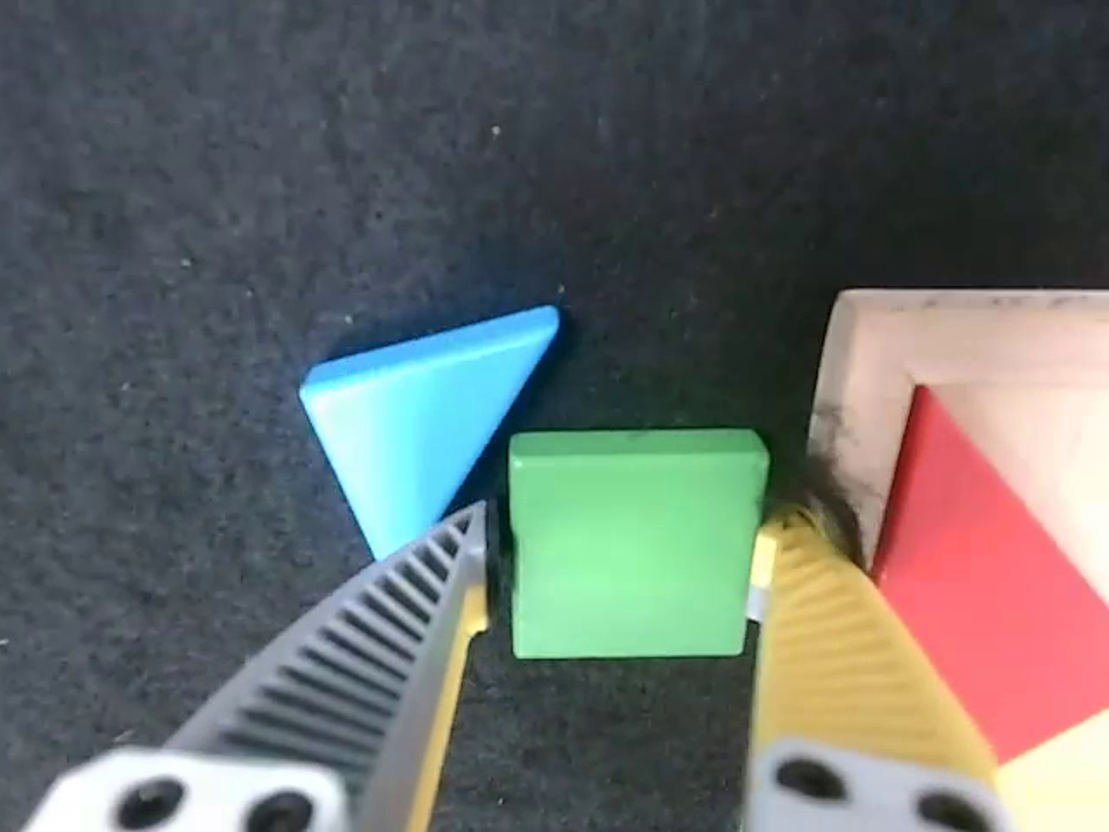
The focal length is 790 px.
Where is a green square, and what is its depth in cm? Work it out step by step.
Position in the image: (633, 520)
Endpoints: (517, 545), (753, 541)
Apparent span = √((753 - 517)² + (545 - 541)²) = 236 px
Real span ≈ 3.4 cm
Depth = focal length · real span / apparent span = 790 · 3.4 / 236 = 11.4 cm
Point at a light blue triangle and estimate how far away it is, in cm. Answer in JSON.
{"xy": [406, 415], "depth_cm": 10.5}
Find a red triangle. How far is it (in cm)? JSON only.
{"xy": [1007, 619], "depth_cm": 12.0}
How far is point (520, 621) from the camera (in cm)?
11.9
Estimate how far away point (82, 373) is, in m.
0.11
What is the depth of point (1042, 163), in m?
0.10
